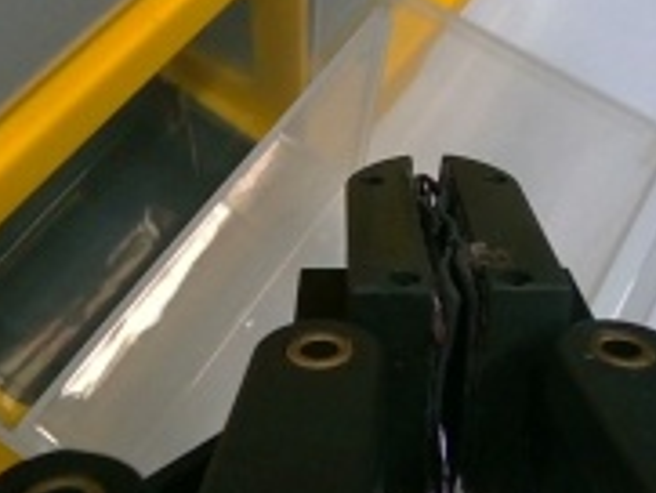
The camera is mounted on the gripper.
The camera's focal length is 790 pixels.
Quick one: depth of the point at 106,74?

Along the camera's viewing axis, the point at 106,74 is 141 millimeters out.

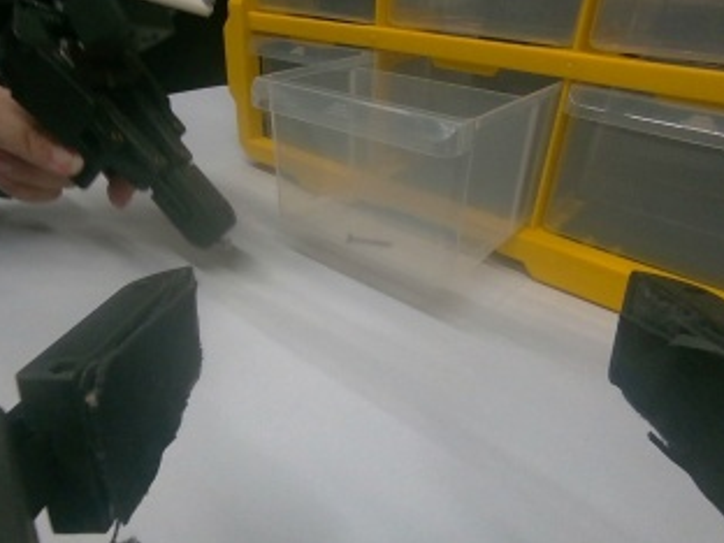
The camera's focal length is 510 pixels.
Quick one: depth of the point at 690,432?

Along the camera's viewing axis, the point at 690,432 is 75 millimeters out.

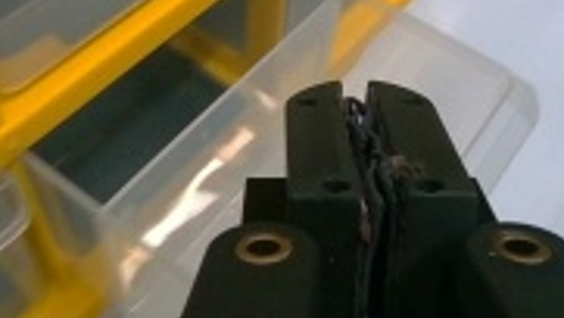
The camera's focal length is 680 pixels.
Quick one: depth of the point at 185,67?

Along the camera's viewing axis, the point at 185,67 is 318 millimeters out.

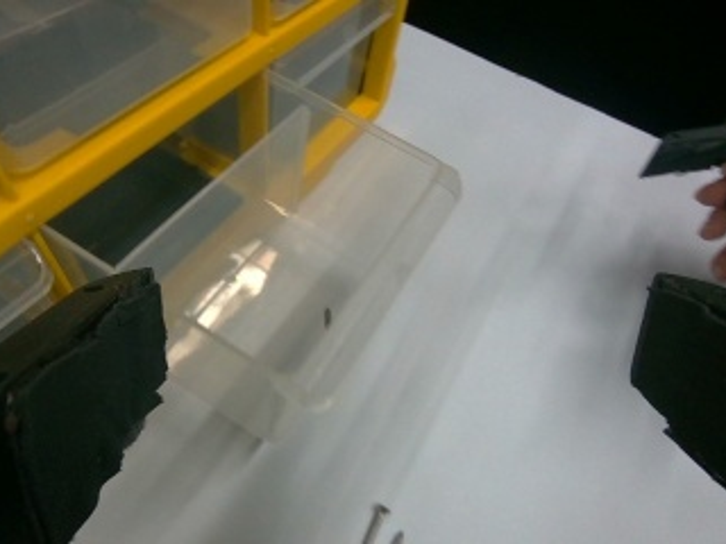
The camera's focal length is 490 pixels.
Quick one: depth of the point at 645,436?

Along the camera's viewing axis, the point at 645,436 is 269 millimeters out.

